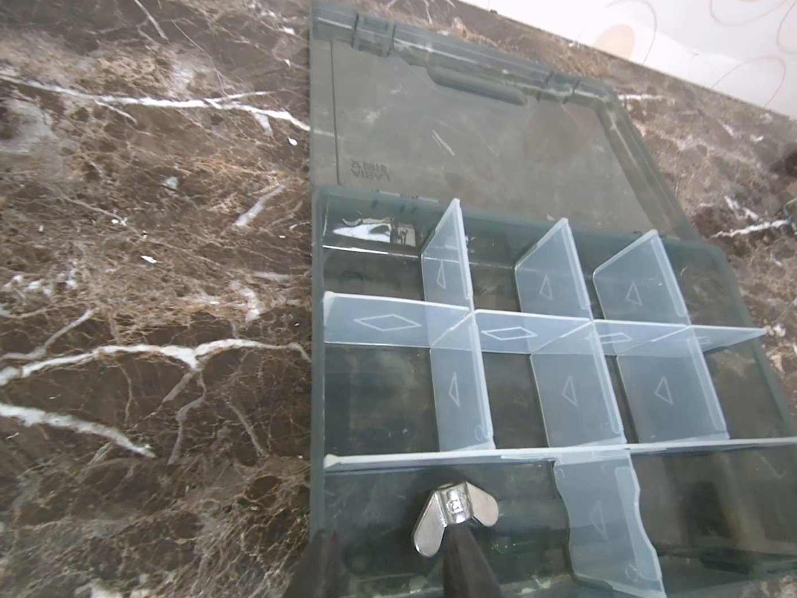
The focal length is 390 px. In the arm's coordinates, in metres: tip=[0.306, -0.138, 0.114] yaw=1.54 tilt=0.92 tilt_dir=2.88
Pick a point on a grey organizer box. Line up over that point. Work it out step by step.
Grey organizer box: pixel (735, 575)
Where the gripper would land: (321, 536)
Gap right in the image ≈ 0.202 m
Gap up in the image ≈ -0.018 m
Image right, in the arm's axes = (cos(yaw), sin(yaw)) = (cos(1.54), sin(1.54)) = (0.031, 1.000)
Image up, in the arm's axes = (-sin(yaw), cos(yaw)) = (-1.000, 0.031)
Move = gap right * image right + gap up * image up = 0.202 * (0.031, 1.000) + (-0.018) * (-1.000, 0.031) = (0.024, 0.201) m
Goal = tip + move = (0.306, -0.138) + (0.024, 0.201) = (0.330, 0.063) m
Length of the move = sqrt(0.024^2 + 0.201^2) = 0.202 m
Lined up before the move (within 0.02 m)? 0.202 >= 0.02, so no
